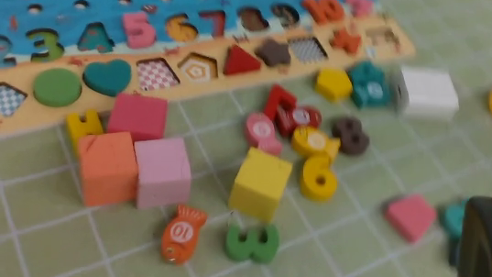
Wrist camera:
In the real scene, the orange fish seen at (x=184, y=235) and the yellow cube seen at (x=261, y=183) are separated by sixty-two millimetres, point to point.
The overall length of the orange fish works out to forty millimetres.
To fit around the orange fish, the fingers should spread twenty-three millimetres.
